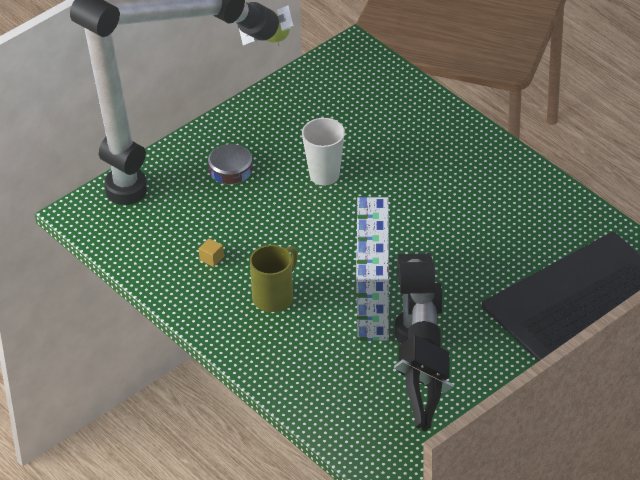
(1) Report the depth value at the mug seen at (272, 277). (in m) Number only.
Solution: 4.57
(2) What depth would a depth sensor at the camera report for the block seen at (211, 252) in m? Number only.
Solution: 4.70
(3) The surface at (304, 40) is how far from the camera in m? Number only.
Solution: 6.57
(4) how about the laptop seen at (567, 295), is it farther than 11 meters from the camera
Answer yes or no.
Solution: no
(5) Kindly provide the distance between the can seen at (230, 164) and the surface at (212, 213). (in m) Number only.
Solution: 0.11
